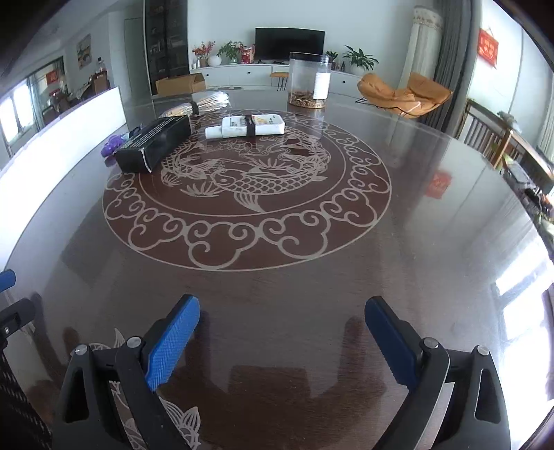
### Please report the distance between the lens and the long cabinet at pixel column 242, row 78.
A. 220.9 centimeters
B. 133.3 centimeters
A. 220.9 centimeters

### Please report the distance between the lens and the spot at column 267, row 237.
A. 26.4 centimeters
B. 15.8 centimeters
B. 15.8 centimeters

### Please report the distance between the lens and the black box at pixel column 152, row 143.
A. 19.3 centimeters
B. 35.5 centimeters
A. 19.3 centimeters

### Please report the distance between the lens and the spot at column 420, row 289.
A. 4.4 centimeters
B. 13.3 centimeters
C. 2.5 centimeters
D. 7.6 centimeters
B. 13.3 centimeters

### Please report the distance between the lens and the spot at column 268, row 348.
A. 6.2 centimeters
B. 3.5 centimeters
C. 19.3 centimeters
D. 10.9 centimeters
D. 10.9 centimeters

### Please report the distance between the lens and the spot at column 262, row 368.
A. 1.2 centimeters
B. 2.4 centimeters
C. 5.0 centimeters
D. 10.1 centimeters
D. 10.1 centimeters

